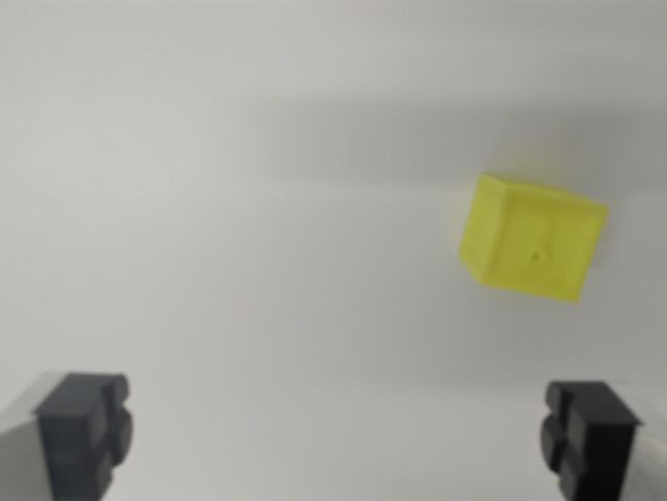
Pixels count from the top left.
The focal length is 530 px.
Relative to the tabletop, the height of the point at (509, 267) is 0.05 m.
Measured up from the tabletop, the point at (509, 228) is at 0.05 m.
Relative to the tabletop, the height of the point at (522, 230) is 0.05 m.
